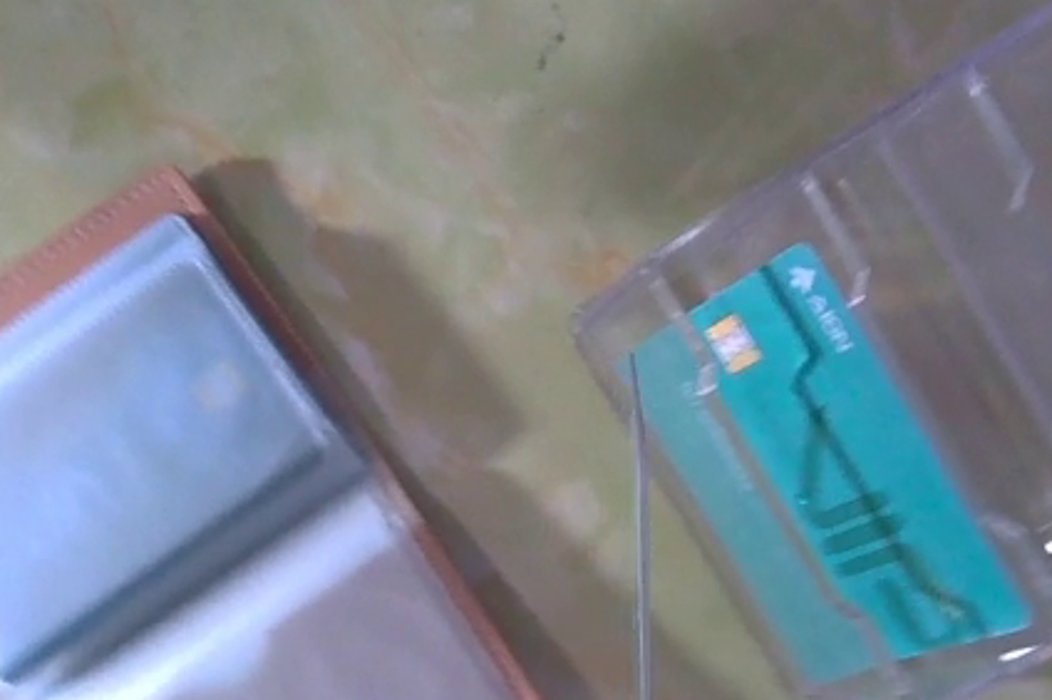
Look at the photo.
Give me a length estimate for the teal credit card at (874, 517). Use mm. 86 millimeters, roughly.
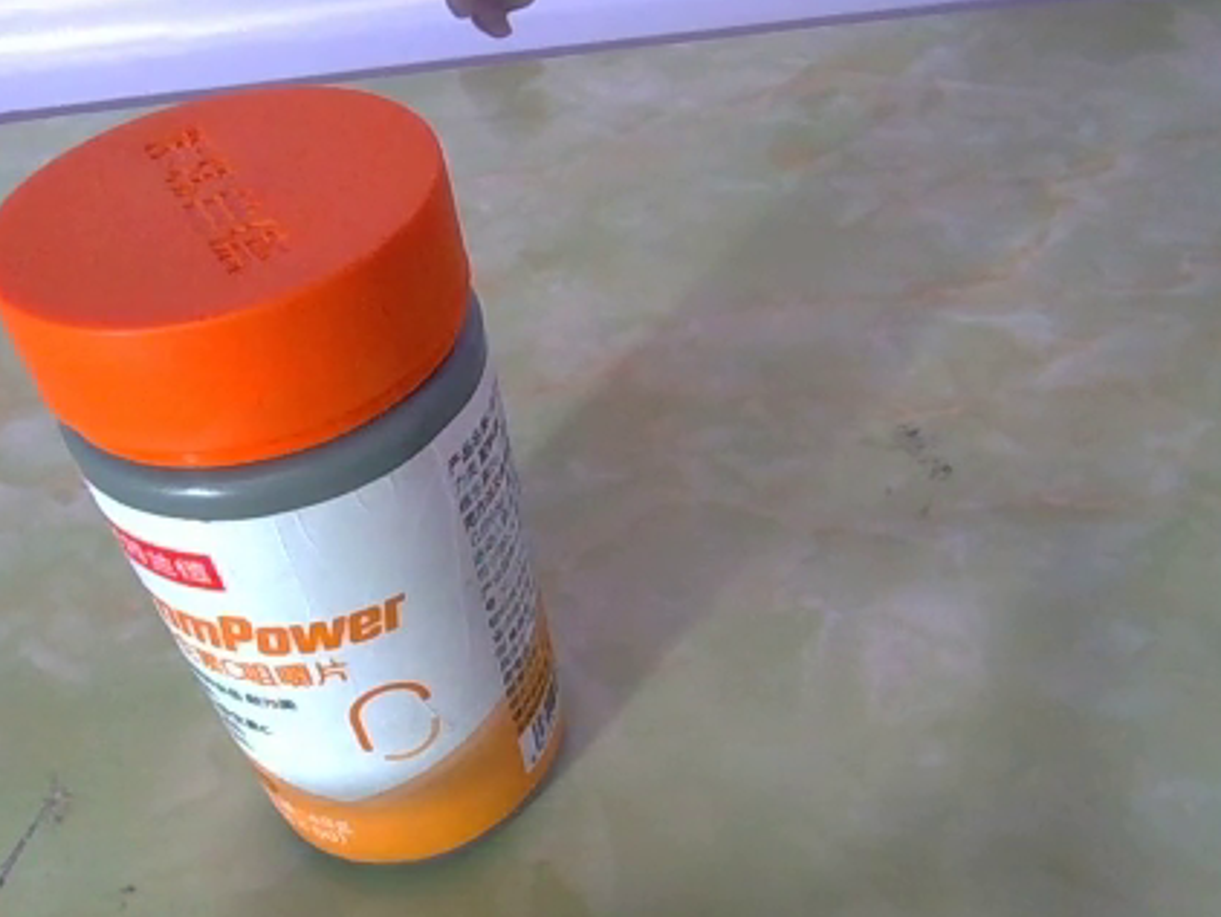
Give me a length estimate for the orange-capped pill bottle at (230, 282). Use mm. 112 millimeters, roughly.
